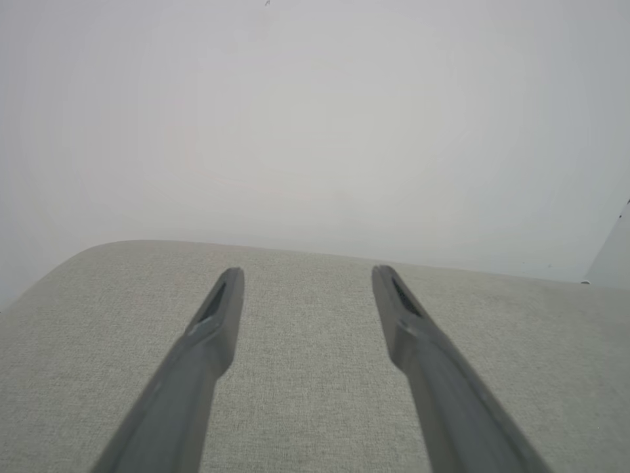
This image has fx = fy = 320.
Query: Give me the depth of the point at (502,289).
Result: Looks like 45.3 cm.
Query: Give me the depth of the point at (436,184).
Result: Looks like 63.1 cm.
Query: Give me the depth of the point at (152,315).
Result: Looks like 32.9 cm.
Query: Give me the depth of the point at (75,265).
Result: Looks like 40.6 cm.
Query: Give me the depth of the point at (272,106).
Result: Looks like 54.1 cm.
